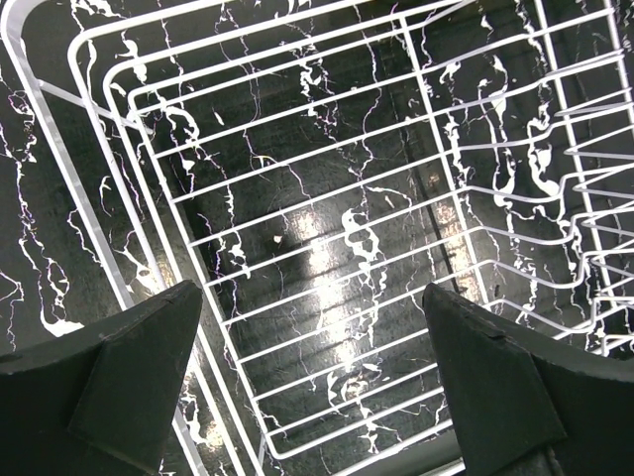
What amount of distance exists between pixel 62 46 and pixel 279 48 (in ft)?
0.47

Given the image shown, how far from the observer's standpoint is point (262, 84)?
278mm

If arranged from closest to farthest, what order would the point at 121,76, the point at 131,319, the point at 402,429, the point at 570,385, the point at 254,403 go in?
1. the point at 570,385
2. the point at 131,319
3. the point at 121,76
4. the point at 254,403
5. the point at 402,429

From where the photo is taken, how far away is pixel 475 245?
1.033 feet

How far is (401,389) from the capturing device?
0.31 metres

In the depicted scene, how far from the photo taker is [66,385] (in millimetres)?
69

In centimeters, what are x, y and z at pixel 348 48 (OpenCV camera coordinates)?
(2.2, -14.5, 28.7)

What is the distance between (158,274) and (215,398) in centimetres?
13.2

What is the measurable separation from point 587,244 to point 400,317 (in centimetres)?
18.2

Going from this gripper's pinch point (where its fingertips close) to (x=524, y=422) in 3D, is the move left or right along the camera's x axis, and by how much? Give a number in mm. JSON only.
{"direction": "right", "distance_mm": 45}

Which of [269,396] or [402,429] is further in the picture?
[402,429]

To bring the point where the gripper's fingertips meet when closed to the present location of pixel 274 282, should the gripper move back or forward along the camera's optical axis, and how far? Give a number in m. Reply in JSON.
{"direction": "forward", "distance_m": 0.139}

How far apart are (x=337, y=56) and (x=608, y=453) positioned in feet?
0.94

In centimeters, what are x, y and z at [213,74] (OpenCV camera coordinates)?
(-7.4, -11.8, 27.2)

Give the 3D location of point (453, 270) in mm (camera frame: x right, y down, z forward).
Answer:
(109, 23, 313)

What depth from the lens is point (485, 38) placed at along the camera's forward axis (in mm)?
307

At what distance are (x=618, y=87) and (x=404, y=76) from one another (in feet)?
0.65

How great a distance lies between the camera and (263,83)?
0.912ft

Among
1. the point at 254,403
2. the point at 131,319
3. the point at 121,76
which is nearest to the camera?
the point at 131,319

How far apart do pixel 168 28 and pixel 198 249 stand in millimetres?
155

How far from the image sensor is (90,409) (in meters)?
0.08

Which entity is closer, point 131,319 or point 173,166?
point 131,319

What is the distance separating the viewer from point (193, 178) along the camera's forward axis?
27.3 cm

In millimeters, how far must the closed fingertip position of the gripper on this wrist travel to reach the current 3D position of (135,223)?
105

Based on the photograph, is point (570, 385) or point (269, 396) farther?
point (269, 396)

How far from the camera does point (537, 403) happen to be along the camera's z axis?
0.250ft

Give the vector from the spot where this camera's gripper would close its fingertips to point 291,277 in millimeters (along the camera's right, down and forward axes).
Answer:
(-18, 7, 140)
